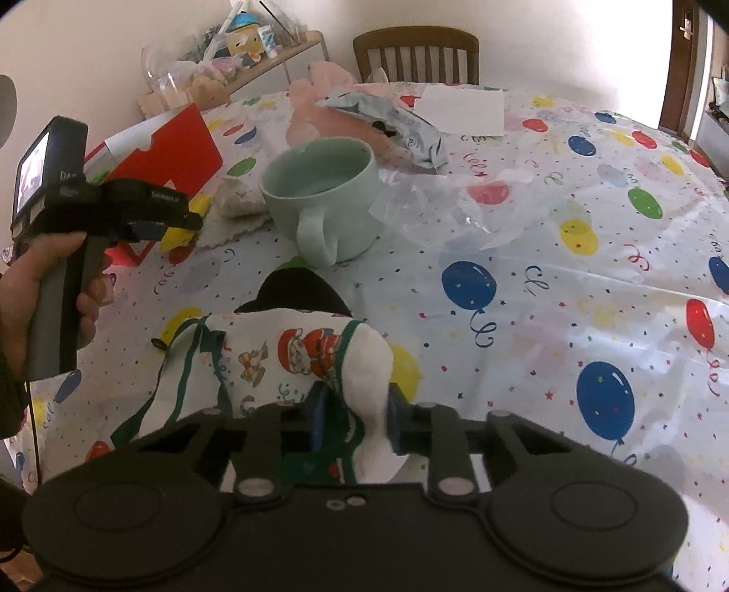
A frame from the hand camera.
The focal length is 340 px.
Estimate how far from the lens the spot at pixel (135, 158) is.
Answer: ~29.5 cm
Does the camera see the spot at pixel (425, 345) from a shorter distance than the spot at pixel (146, 248)? Answer yes or no.
Answer: yes
How far into the scene is the spot at pixel (474, 34), counting from the camera?
Answer: ~79.9 cm
how far away is the spot at pixel (394, 110) from the camera in this shot
Answer: ~25.1 cm
What depth would a depth sensor at the camera report for the spot at pixel (424, 143)?
Answer: ~25.7 cm
